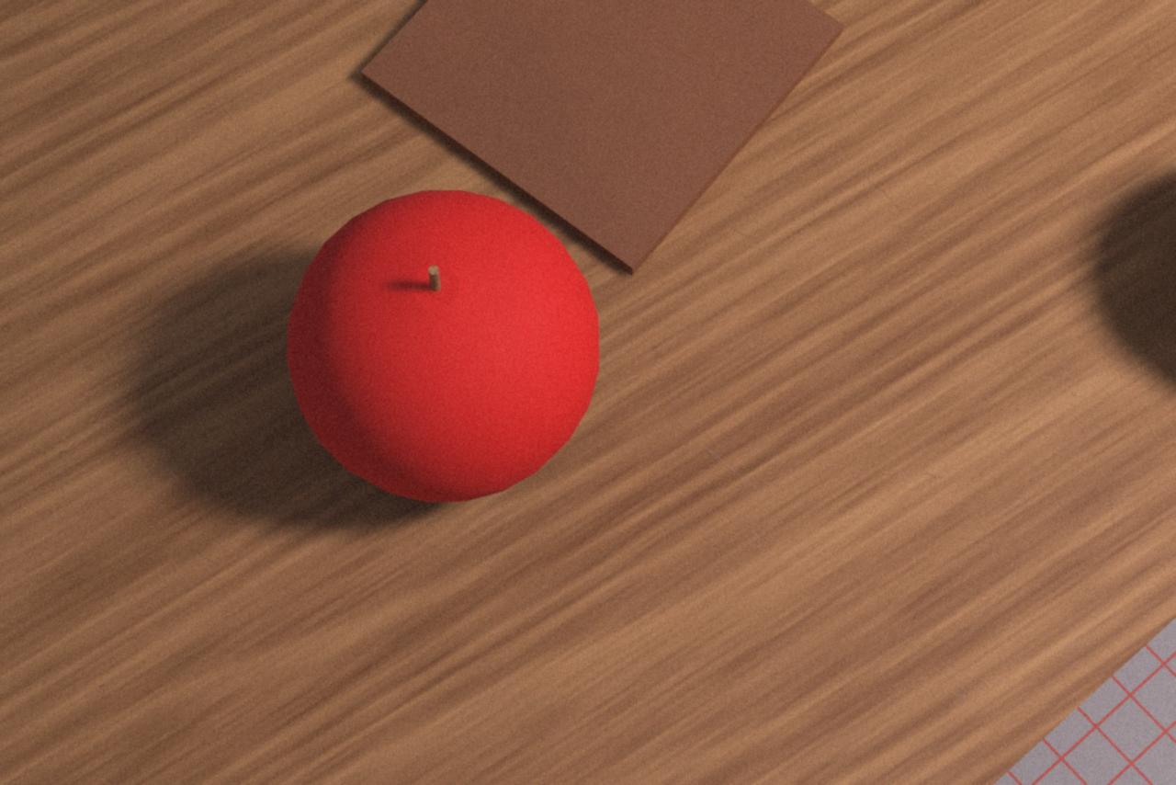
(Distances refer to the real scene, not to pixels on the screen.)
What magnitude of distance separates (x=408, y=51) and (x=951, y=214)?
0.538ft

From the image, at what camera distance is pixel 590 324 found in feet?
1.86

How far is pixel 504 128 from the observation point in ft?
2.10

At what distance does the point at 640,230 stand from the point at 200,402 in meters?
0.13

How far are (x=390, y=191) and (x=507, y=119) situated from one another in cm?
4.0

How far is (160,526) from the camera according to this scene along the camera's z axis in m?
0.60

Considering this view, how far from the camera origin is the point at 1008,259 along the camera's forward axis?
0.63 m

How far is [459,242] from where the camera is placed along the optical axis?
552 mm

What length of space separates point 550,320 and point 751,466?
86 mm

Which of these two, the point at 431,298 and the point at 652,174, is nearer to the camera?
the point at 431,298

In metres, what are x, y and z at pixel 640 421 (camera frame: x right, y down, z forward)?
(0.015, 0.008, 0.614)

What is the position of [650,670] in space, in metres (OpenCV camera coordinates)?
(0.016, 0.073, 0.588)

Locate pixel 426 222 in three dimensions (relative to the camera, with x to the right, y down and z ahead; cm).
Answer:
(-4.0, -4.2, 55.6)

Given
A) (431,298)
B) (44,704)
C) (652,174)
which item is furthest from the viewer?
(652,174)

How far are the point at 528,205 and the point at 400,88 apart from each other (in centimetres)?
5.1

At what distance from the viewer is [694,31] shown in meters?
0.65

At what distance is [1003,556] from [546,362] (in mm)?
141

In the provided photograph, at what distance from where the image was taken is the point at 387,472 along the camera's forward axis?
56.0 cm

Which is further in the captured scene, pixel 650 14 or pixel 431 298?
pixel 650 14

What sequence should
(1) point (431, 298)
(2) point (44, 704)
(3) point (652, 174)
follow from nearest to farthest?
(1) point (431, 298) < (2) point (44, 704) < (3) point (652, 174)

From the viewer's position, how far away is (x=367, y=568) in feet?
1.96

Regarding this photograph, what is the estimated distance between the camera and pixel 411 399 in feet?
1.78

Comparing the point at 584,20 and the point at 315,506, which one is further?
the point at 584,20
